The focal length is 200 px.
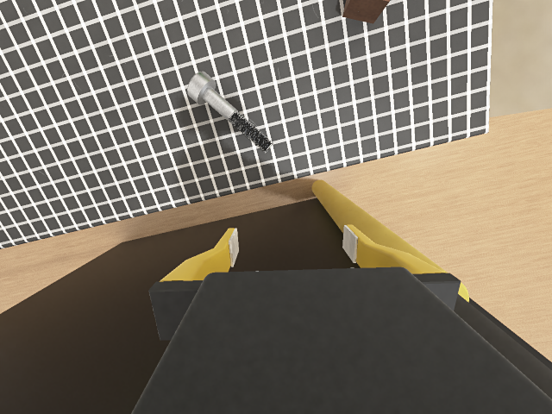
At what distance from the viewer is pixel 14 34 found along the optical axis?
22.5 cm

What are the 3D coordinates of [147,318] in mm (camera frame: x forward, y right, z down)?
(498, -312, 272)

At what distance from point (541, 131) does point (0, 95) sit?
1882 mm

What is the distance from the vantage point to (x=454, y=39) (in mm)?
217

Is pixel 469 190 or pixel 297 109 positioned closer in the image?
pixel 297 109

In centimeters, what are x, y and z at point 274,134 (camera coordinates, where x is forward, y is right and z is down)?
(24.7, -0.2, -8.7)

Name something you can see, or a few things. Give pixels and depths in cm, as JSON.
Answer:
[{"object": "bolt", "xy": [206, 92], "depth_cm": 21.6}]

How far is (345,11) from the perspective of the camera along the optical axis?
8.08 inches

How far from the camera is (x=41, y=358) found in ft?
1.494

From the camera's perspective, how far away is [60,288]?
808mm

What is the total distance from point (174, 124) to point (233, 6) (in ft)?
0.456

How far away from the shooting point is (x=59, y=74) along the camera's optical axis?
0.235 metres

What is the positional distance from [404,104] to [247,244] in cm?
65.6

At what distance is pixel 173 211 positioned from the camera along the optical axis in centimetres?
121.2

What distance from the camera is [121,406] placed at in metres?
0.312

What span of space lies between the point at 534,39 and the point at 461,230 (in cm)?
109.9

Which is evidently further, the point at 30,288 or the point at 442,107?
the point at 30,288

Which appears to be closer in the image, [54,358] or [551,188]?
[54,358]
